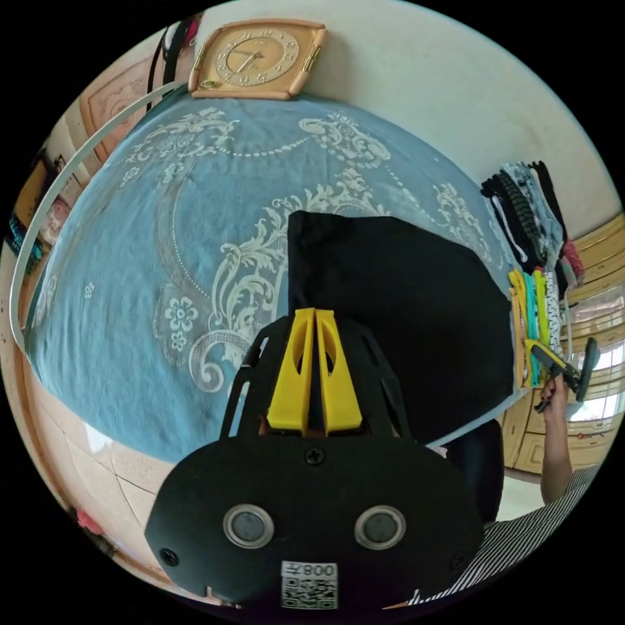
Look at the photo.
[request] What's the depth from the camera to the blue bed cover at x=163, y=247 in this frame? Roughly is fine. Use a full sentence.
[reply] The image puts the blue bed cover at x=163, y=247 at a depth of 23 cm.
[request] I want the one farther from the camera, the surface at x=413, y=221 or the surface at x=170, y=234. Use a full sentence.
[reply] Ranking the surface at x=413, y=221 and the surface at x=170, y=234 by depth, the farther comes out as the surface at x=413, y=221.
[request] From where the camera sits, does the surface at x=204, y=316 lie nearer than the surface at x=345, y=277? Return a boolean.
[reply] True
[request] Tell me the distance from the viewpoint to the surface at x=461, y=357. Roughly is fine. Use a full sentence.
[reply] Along the camera's viewing axis, the surface at x=461, y=357 is 35 cm out.
